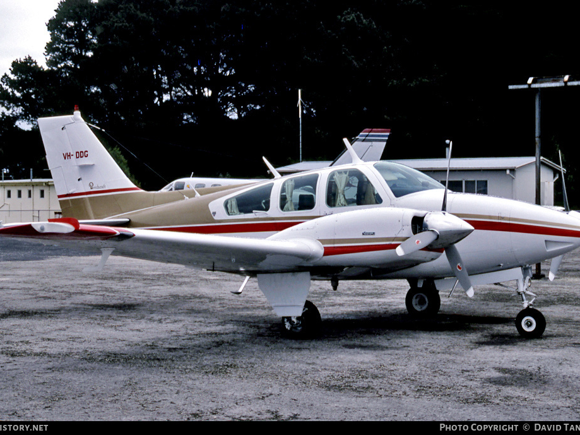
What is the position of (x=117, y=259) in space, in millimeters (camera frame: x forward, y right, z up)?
(20500, -5890, -1419)

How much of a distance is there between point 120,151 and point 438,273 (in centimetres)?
4351

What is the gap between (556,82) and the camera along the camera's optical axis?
16.3 meters

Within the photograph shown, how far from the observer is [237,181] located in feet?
71.7

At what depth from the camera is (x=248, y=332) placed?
8.58 meters

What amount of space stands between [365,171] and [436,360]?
9.70 feet

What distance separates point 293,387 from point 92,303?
6744 mm

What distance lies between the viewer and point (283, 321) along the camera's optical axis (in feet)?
27.1

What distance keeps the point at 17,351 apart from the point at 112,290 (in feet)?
19.7

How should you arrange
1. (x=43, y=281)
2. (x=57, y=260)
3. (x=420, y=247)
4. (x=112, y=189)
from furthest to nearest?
1. (x=57, y=260)
2. (x=43, y=281)
3. (x=112, y=189)
4. (x=420, y=247)

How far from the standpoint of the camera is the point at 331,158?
47.8m

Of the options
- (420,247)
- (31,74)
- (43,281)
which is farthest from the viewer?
(31,74)

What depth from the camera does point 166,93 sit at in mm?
55221

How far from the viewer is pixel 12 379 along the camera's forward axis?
235 inches

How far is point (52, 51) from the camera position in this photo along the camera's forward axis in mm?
56504

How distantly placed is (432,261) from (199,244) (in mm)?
3247

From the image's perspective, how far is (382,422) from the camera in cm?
458

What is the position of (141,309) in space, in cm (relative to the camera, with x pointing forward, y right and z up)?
(1066, -264, -163)

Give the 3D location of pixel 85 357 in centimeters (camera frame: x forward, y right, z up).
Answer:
(695, -236, -162)

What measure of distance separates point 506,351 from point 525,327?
35.8 inches

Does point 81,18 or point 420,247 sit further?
point 81,18

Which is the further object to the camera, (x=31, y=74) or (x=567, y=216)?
(x=31, y=74)

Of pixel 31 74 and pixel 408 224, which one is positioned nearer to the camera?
pixel 408 224
